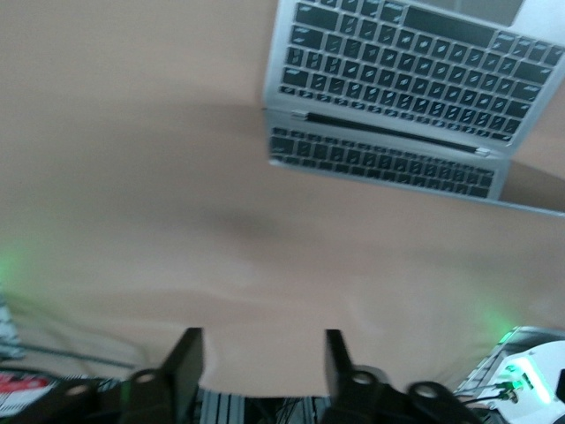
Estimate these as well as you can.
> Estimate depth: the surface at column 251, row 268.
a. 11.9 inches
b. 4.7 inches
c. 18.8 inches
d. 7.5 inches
c.
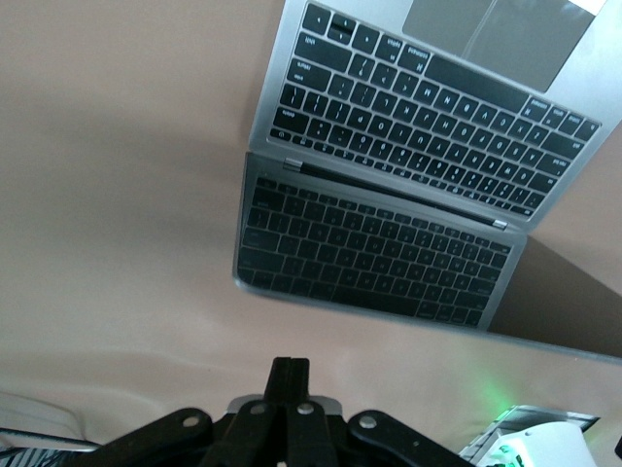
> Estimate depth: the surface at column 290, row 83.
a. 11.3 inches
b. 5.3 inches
a.
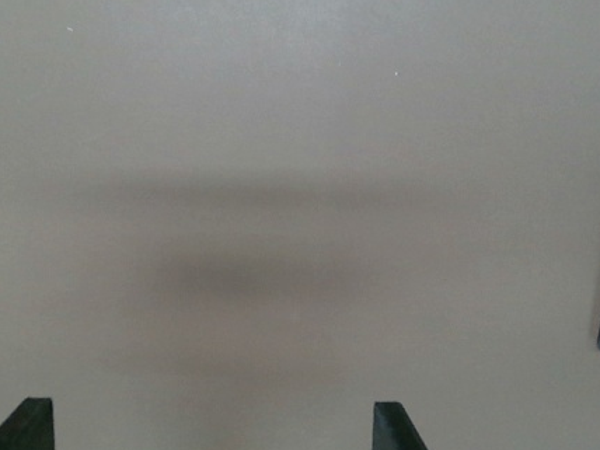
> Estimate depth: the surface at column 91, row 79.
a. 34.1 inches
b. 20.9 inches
b.
